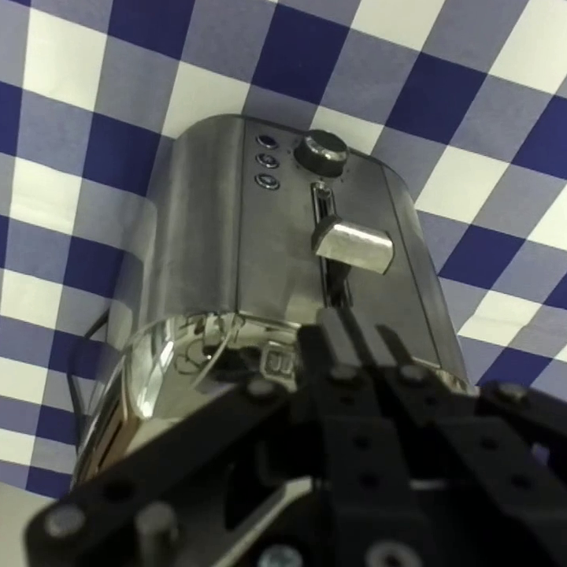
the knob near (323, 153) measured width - 2.4 cm
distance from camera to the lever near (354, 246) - 20.7 cm
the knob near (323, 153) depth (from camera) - 27.6 cm
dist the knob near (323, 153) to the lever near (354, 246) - 8.4 cm
